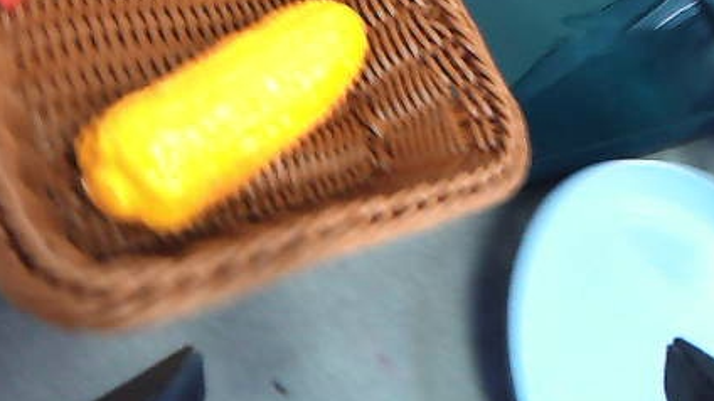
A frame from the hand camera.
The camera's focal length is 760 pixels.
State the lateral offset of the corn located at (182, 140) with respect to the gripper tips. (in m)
0.082 m left.
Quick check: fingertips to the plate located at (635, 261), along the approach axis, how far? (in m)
About 0.249 m.
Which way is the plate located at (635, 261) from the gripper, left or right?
Right.
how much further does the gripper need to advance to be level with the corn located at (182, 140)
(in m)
About 0.127 m.
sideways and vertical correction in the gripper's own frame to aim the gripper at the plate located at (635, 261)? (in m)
0.101 m right; 0.106 m down.
